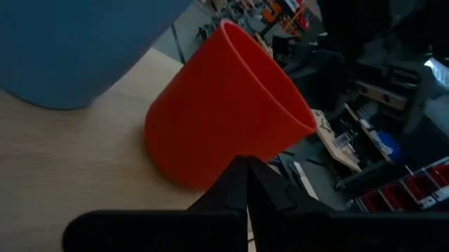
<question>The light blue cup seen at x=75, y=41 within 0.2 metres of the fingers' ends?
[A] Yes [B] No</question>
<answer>A</answer>
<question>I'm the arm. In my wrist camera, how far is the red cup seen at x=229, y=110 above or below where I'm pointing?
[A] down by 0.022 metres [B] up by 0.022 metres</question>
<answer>B</answer>
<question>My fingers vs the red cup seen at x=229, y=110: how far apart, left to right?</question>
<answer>left by 0.008 metres</answer>
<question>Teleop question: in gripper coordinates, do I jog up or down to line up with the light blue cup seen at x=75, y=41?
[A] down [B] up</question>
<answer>B</answer>
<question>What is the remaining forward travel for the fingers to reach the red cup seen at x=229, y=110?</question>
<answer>0.023 metres</answer>
